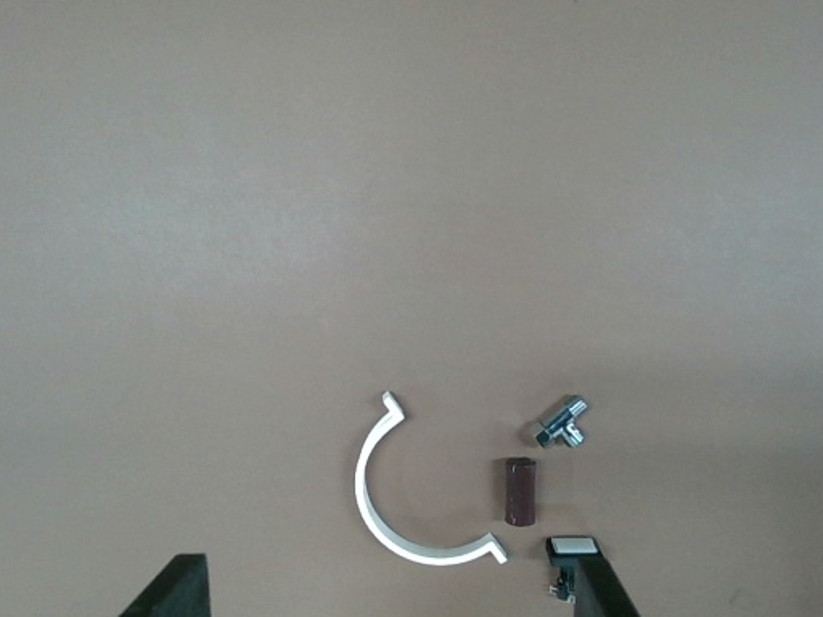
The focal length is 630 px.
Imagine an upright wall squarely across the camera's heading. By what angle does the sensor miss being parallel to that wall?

about 88°

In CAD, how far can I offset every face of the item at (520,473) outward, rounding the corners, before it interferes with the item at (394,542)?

about 2.0 cm

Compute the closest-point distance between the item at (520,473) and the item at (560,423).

about 1.7 cm

